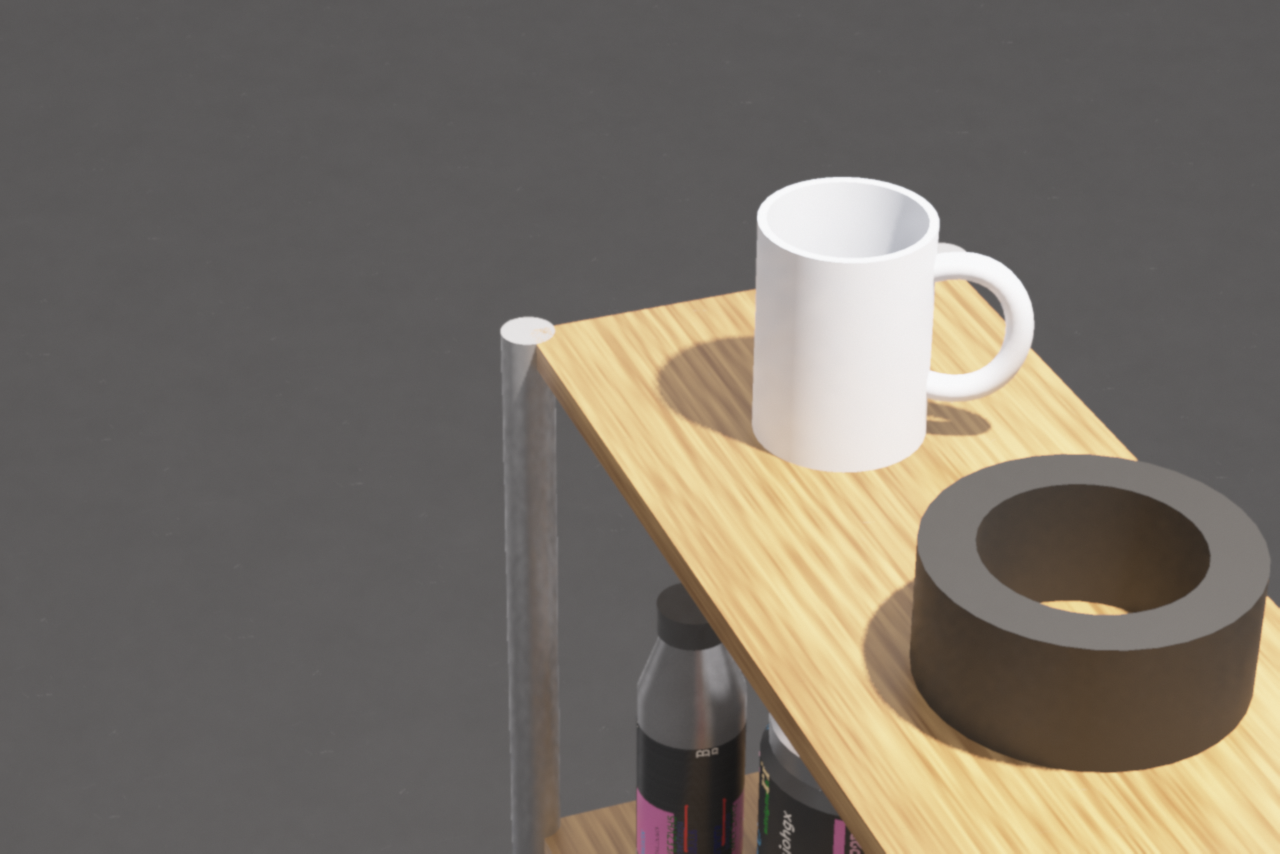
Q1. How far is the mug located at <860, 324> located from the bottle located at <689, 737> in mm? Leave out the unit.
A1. 233

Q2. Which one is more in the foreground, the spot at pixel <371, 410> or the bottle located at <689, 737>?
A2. bottle located at <689, 737>

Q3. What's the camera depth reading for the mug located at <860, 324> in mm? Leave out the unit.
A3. 1093

